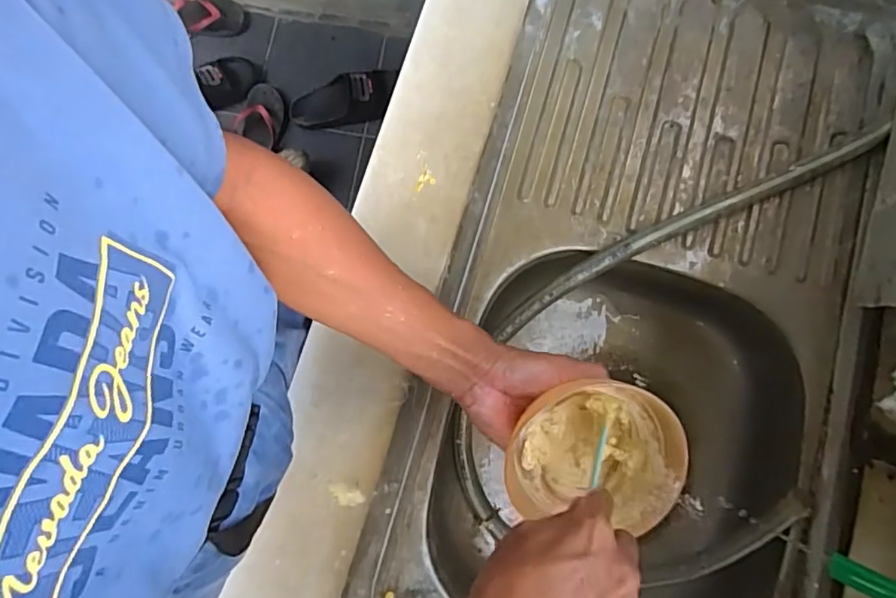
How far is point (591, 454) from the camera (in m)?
0.422
